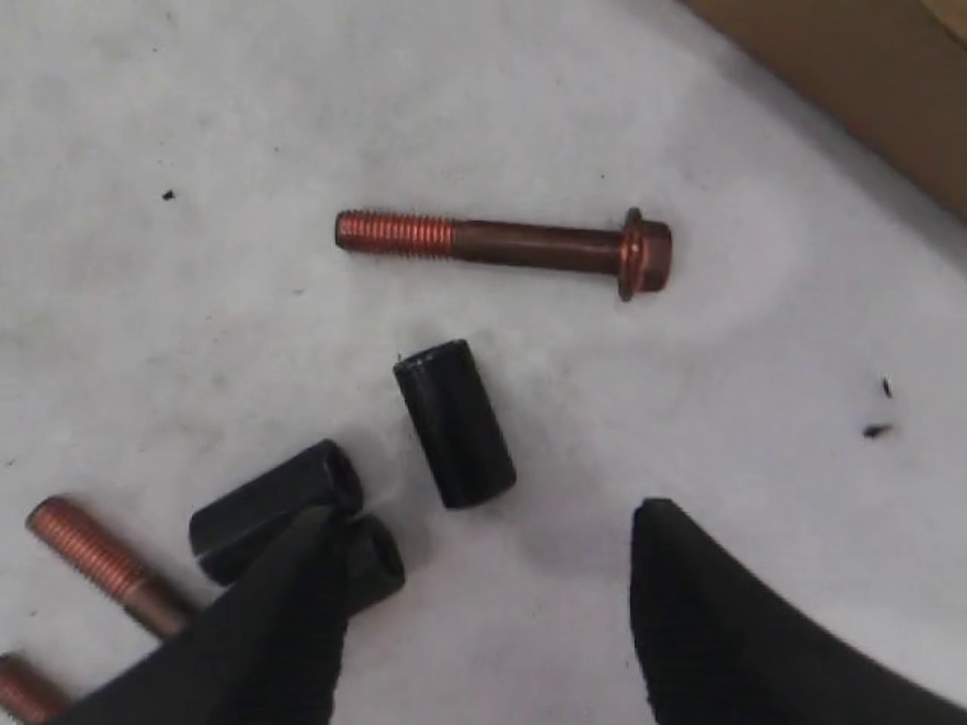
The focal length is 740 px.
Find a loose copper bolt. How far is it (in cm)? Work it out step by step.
Pixel: (505, 243)
Edges: (396, 256), (671, 255)
Span in pixels = √((671 - 396)² + (256 - 255)²) = 275 px
Physical span ≈ 6.0 cm
Depth = focal length × physical span / span in pixels = 740 × 6.0 / 275 = 16.1 cm
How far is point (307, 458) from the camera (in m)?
0.160
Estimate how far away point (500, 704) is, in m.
0.179
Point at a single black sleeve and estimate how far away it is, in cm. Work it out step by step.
Pixel: (455, 423)
Edges: (427, 349), (484, 500)
Span in pixels = √((484 - 427)² + (500 - 349)²) = 161 px
Physical span ≈ 3.5 cm
Depth = focal length × physical span / span in pixels = 740 × 3.5 / 161 = 16.1 cm
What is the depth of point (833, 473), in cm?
17.5
